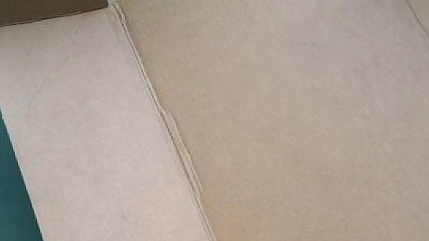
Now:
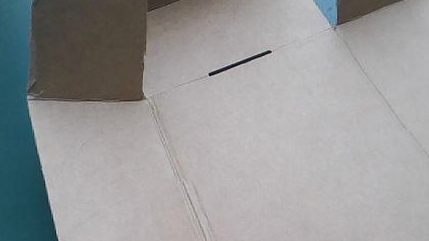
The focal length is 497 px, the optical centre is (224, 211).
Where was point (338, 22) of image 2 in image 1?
out of view
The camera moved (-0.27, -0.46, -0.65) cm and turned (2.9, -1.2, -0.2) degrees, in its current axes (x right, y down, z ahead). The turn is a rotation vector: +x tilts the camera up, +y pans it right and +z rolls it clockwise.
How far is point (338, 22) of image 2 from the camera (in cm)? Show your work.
Match in image 1: out of view, so can't triangulate
Depth by eye ≈ 44.9 cm
